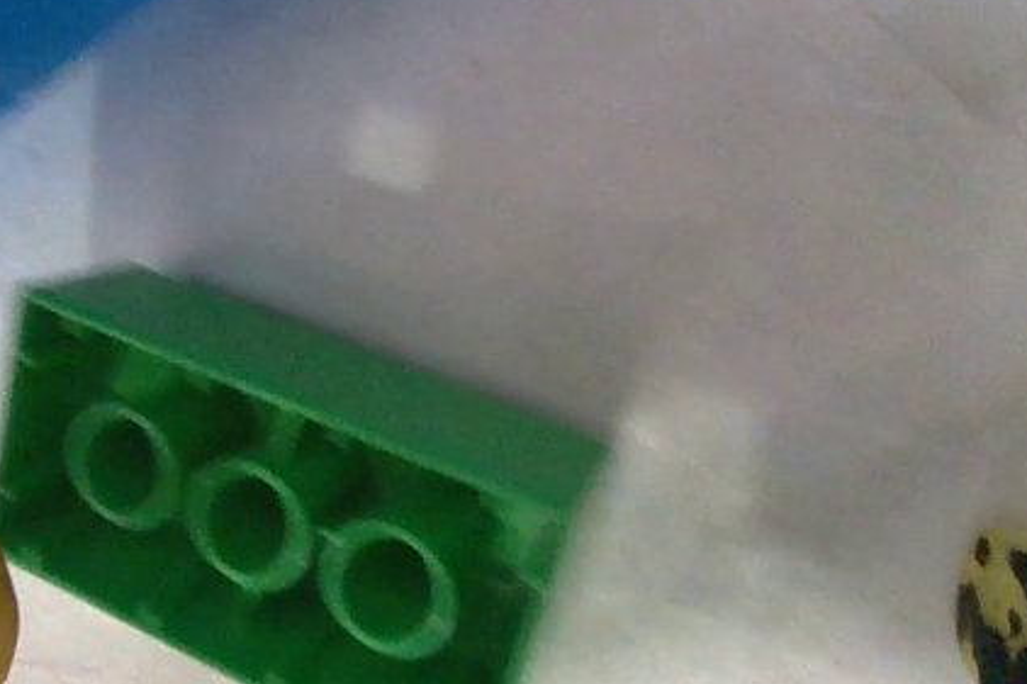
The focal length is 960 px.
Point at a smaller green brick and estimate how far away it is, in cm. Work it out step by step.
Pixel: (337, 522)
Edges: (209, 664), (335, 337)
Apparent size = sqrt((335 - 209)**2 + (664 - 337)**2) = 350 px
Actual size ~ 3.6 cm
Depth = focal length * actual size / apparent size = 960 * 3.6 / 350 = 9.9 cm
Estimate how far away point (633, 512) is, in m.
0.105
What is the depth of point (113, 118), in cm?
12.3
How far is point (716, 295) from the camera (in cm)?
10.0
